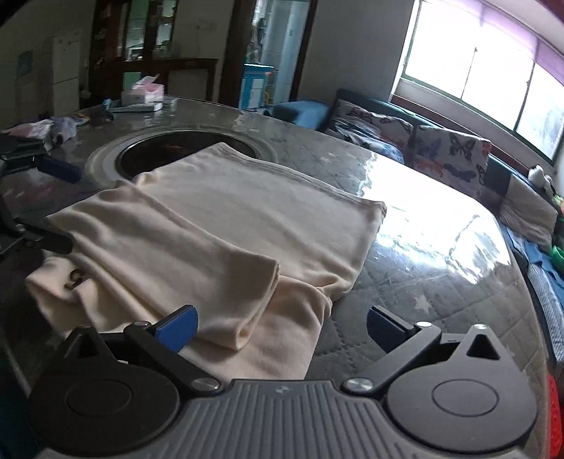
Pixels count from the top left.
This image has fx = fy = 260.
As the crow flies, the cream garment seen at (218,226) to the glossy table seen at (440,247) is 0.29 m.
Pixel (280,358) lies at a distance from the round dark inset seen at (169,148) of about 0.39 m.
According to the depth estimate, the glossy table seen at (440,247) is 0.31 m from the camera.
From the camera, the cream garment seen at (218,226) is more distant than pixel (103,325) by 0.11 m.
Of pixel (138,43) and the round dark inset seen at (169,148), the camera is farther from pixel (138,43).
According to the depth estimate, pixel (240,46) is 2.08 m from the camera.
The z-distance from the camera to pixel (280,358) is 0.14 m.
